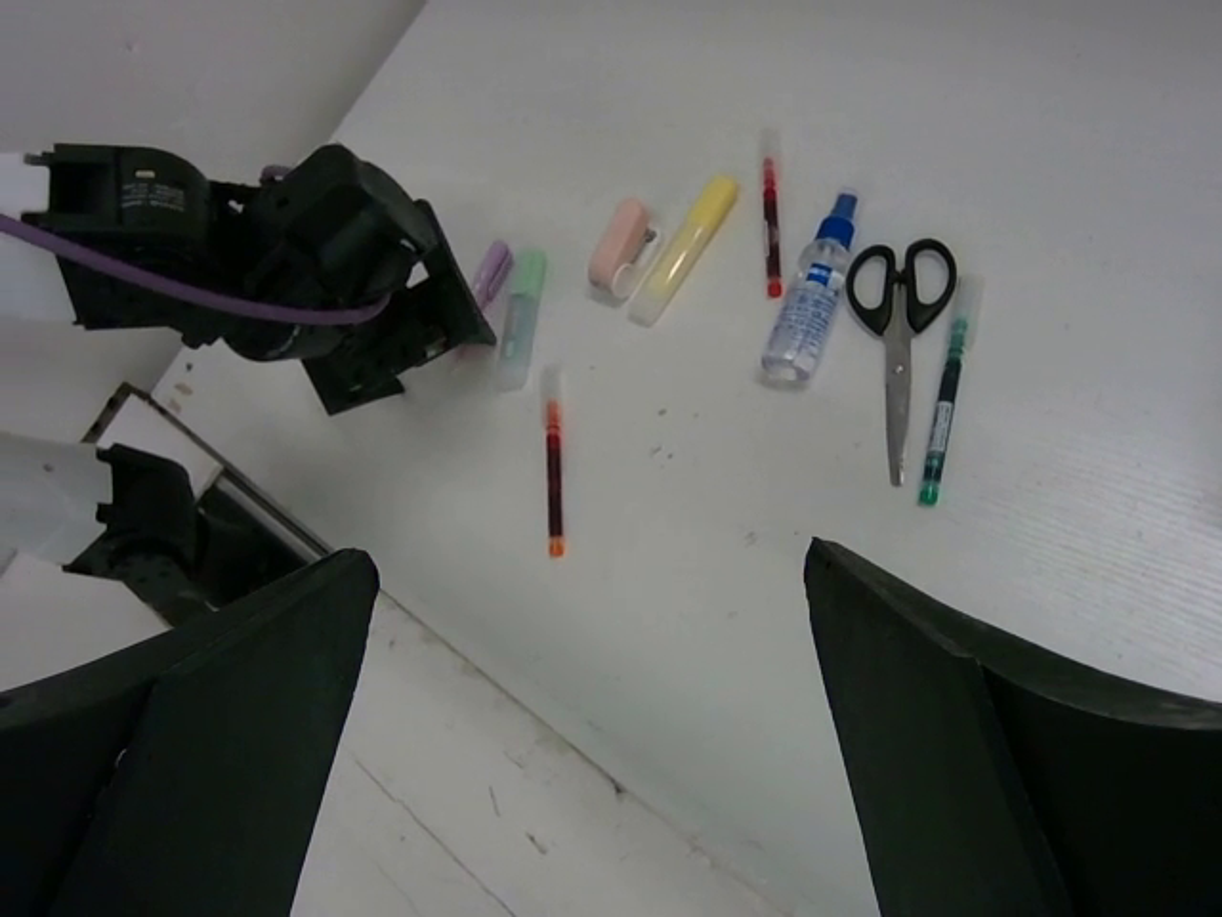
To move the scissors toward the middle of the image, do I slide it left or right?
left

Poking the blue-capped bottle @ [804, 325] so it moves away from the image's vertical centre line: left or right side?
left

